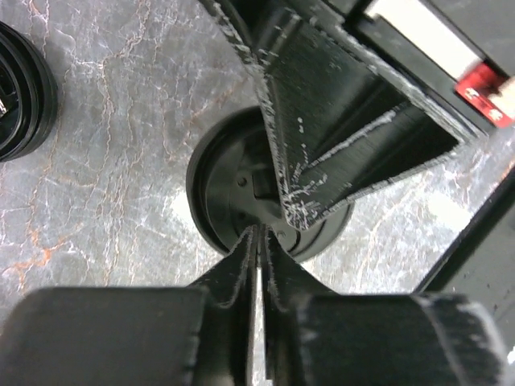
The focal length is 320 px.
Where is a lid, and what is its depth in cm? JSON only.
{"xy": [222, 201], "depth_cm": 14.9}
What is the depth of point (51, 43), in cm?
21.6
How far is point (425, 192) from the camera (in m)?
0.276
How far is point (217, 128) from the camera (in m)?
0.151
